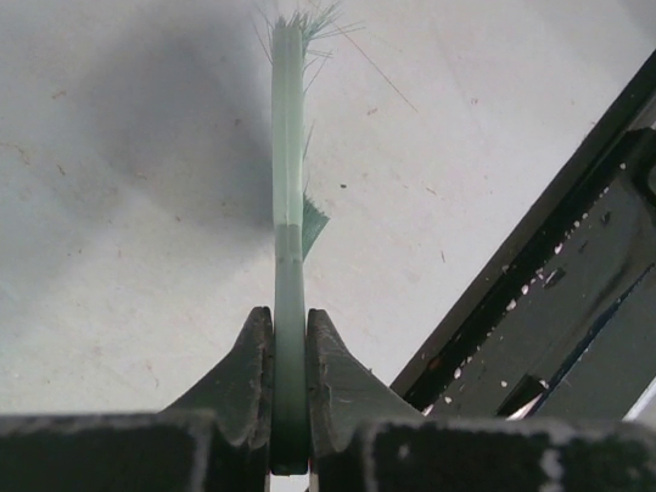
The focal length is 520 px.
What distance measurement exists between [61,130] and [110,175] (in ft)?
0.10

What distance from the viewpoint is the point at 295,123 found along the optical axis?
0.10 metres

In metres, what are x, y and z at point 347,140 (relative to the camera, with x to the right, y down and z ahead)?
(0.011, -0.059, 0.296)

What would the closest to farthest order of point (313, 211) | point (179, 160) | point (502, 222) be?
point (179, 160), point (313, 211), point (502, 222)

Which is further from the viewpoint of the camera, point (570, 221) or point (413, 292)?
point (570, 221)

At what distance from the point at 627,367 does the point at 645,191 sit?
0.12 meters

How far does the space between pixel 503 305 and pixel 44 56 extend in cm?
29.3

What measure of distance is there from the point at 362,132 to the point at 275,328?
0.658 ft

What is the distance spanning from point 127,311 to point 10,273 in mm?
61

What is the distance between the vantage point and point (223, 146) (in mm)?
280

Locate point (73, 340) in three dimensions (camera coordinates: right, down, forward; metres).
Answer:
(-0.135, 0.050, 0.270)

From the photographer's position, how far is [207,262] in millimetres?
283

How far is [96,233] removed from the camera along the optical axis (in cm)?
26.8

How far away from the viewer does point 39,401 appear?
26.9 cm

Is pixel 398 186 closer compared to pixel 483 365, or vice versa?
pixel 398 186

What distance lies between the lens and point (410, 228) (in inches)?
12.23

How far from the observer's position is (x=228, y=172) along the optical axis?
28.1 centimetres

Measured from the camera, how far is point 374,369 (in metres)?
0.31

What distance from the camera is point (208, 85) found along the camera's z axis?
27.5 cm

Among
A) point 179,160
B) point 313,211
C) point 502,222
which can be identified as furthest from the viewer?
point 502,222

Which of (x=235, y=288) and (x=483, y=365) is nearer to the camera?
(x=235, y=288)

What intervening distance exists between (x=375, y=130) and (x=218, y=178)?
92 millimetres

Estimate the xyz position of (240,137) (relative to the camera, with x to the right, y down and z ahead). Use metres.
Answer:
(-0.047, -0.059, 0.281)
